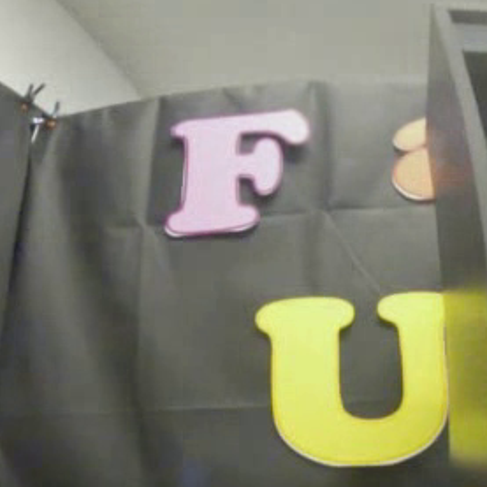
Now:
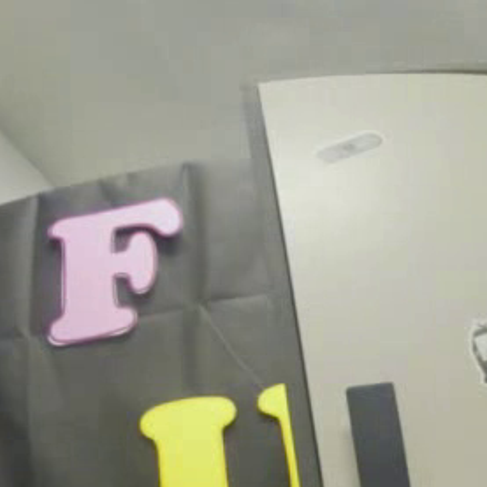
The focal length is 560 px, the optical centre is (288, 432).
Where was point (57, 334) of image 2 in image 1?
[175, 226]
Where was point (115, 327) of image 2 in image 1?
[236, 224]
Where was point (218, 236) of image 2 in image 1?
[345, 149]
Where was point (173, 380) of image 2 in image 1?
[292, 279]
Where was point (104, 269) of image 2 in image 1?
[228, 170]
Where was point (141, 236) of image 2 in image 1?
[267, 142]
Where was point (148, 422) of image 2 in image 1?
[264, 317]
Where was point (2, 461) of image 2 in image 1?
[106, 347]
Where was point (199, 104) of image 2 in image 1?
[309, 33]
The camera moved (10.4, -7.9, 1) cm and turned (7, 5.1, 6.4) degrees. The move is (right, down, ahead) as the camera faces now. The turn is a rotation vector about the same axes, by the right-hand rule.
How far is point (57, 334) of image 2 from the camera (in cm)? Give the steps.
Match in image 1: (175, 226)
Lens distortion: too large to triangulate
Estimated depth ~ 103.5 cm
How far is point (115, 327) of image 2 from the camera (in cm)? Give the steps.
Match in image 1: (236, 224)
Lens distortion: too large to triangulate
Estimated depth ~ 103.6 cm
